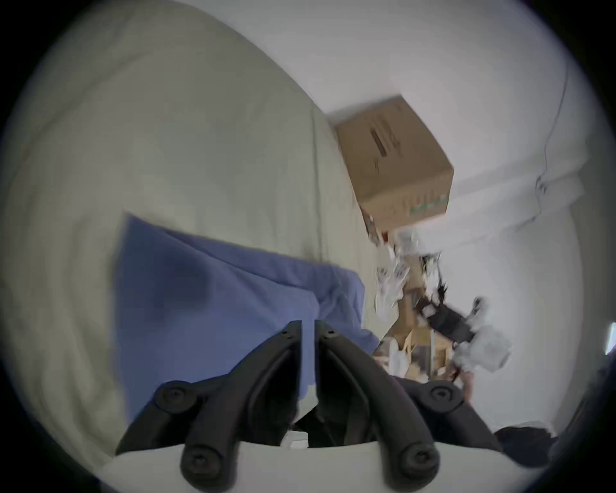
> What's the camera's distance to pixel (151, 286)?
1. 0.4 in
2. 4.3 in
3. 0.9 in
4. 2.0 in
2. 4.3 in
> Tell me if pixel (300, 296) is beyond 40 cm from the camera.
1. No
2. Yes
1. No
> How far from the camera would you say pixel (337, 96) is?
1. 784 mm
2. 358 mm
1. 784 mm
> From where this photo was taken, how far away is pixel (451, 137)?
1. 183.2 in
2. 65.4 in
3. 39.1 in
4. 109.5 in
3. 39.1 in
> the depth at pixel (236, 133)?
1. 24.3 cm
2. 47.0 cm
1. 24.3 cm
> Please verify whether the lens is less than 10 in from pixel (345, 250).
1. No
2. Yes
1. No
